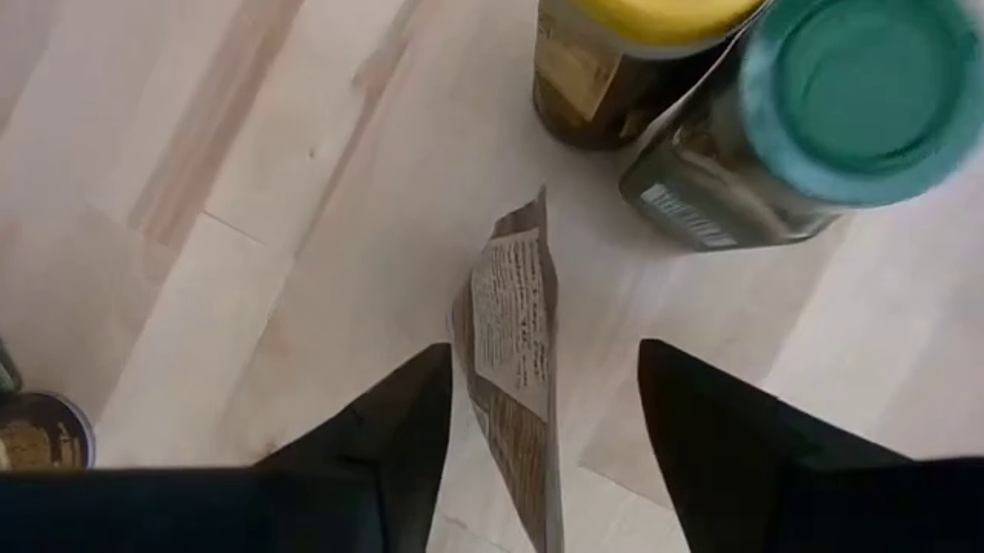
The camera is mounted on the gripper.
sideways and up-down gripper shift to the yellow-lidded jar at (626, 51) (m; count right and up as positive) = (+0.017, +0.064)
the green-lidded jar at (824, 128) left-right offset from the jaws (m; count right as positive) = +0.049
jaw tips to the yellow-lidded jar at (626, 51) forward along the approach axis (m) = 0.016
Up/down to aim the jaws at the green-lidded jar at (824, 128) (camera frame) = up
